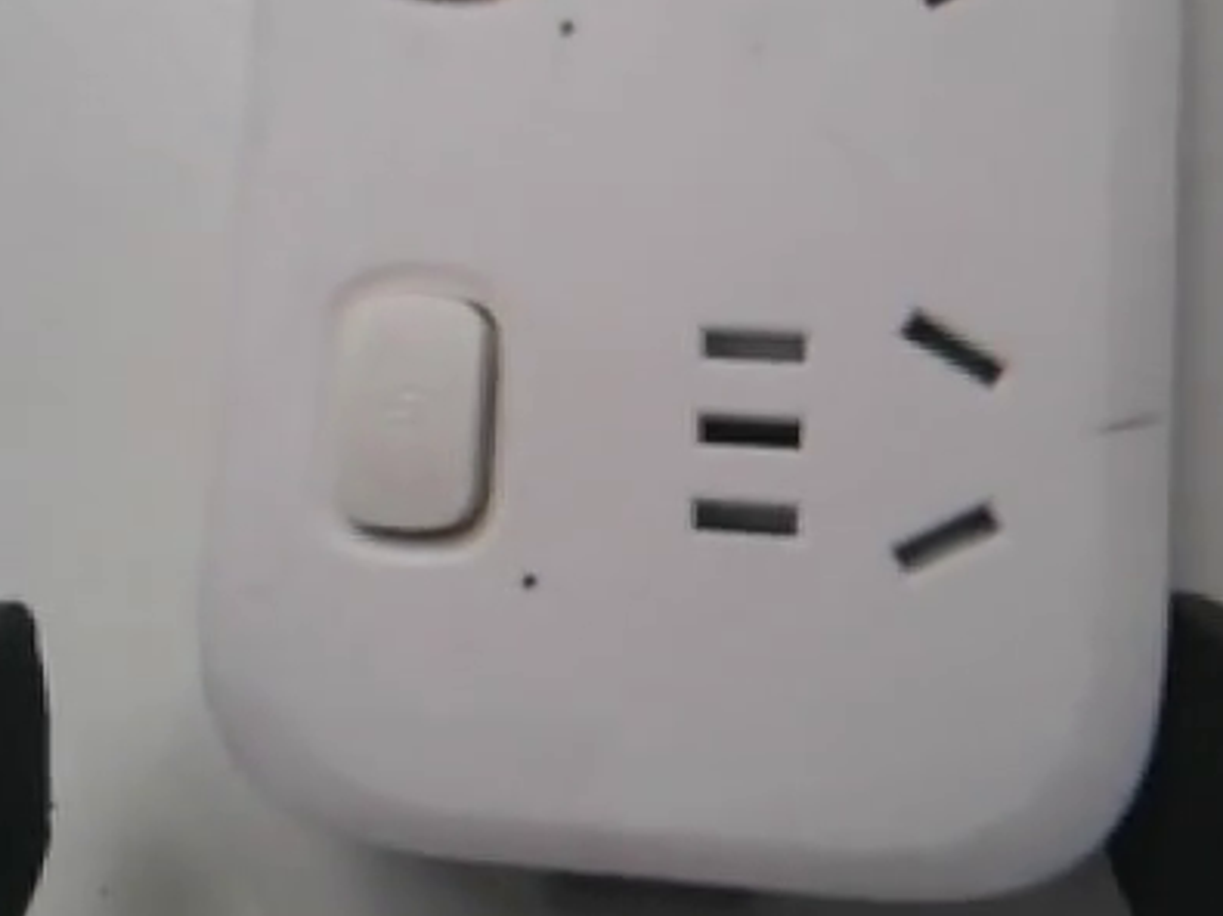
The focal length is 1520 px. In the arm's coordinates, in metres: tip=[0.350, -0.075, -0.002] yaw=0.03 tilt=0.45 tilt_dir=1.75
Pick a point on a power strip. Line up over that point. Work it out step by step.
Power strip: at (701, 444)
Going straight down, the gripper lands at: (588, 767)
Error right in the picture ≈ 0.009 m
Error up in the picture ≈ 0.026 m
Picture right, in the arm's axes = (cos(yaw), sin(yaw)) = (cos(0.03), sin(0.03)) = (1.000, 0.030)
Picture up, in the arm's axes = (-sin(yaw), cos(yaw)) = (-0.030, 1.000)
Move = error right * picture right + error up * picture up = 0.009 * (1.000, 0.030) + 0.026 * (-0.030, 1.000) = (0.008, 0.026) m
New position = tip + move = (0.350, -0.075) + (0.008, 0.026) = (0.358, -0.049) m
Distance to move = sqrt(0.008^2 + 0.026^2) = 0.027 m
Lined up before the move (within 0.02 m)? 0.027 >= 0.02, so no
